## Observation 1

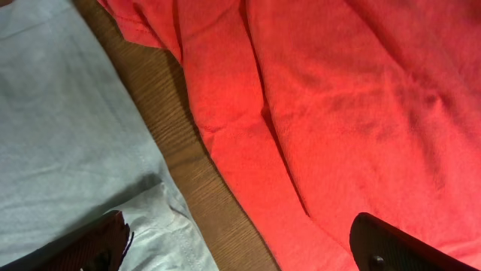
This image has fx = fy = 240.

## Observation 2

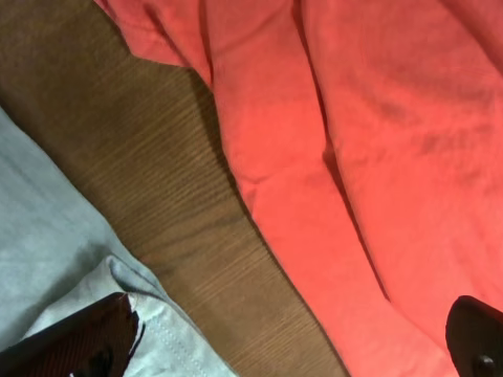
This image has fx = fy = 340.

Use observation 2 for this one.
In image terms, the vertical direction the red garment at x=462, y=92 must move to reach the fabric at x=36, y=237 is down.
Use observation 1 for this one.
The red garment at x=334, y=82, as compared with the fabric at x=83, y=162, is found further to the right in the image.
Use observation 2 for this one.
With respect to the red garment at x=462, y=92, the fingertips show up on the left side of the frame.
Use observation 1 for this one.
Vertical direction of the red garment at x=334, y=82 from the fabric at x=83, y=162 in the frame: up
